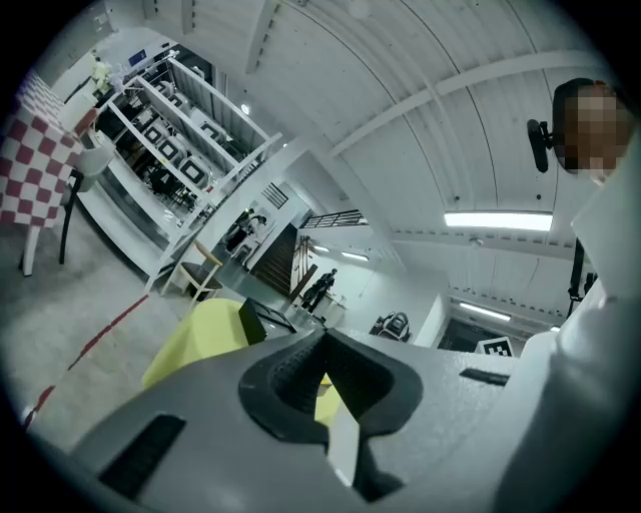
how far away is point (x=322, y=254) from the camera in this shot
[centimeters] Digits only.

608.5

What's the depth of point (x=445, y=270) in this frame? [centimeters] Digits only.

297.6

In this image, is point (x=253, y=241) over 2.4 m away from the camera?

yep

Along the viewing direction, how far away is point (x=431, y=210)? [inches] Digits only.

82.6

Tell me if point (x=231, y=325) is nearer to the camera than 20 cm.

nope

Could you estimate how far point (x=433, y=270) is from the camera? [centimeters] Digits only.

331.8

